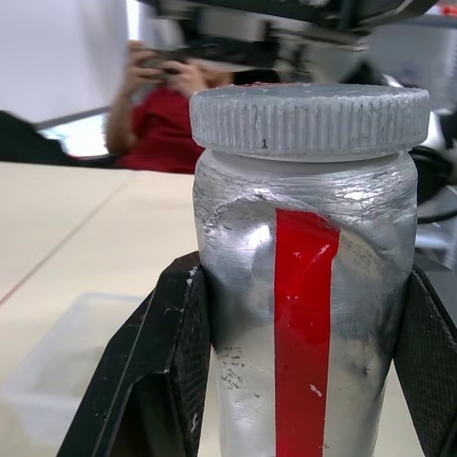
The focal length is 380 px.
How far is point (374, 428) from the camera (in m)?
0.09
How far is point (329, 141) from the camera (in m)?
0.06
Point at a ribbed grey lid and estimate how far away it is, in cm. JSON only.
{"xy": [309, 119], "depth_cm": 6.1}
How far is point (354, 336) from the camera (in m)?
0.07
